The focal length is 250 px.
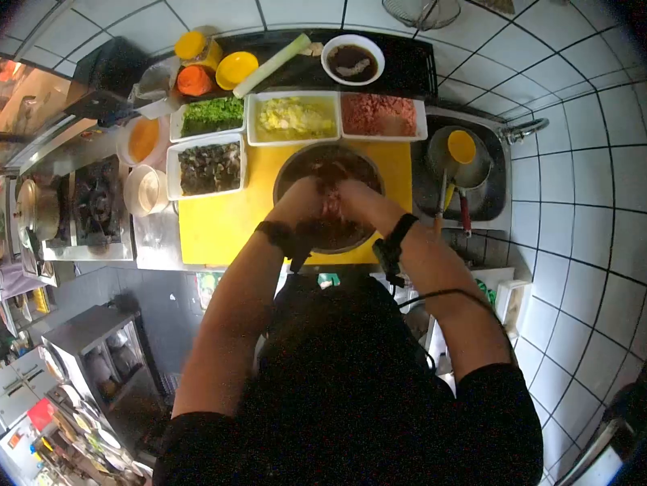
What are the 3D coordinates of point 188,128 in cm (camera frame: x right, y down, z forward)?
(-33.9, -29.3, 51.7)

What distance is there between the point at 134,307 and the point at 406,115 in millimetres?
1830

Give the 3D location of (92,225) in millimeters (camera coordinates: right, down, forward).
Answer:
(-761, -62, 558)

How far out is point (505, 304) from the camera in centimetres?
58.1

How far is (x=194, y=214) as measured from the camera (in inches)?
21.17

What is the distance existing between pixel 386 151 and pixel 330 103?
0.164 metres

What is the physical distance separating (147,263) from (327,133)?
0.621 metres

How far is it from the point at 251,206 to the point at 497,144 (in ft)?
2.622

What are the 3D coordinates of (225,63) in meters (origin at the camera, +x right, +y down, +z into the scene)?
(-0.191, -0.362, 0.376)

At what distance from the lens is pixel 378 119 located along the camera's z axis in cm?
52.4

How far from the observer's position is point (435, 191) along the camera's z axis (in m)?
0.647

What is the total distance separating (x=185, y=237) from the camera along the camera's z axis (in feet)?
1.833

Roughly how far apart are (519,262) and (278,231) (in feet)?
2.603

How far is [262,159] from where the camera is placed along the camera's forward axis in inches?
21.77

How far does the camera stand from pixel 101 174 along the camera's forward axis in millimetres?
541

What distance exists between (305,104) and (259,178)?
20.5 cm

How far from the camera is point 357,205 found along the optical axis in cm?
44.2

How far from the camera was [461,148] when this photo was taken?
0.652 metres
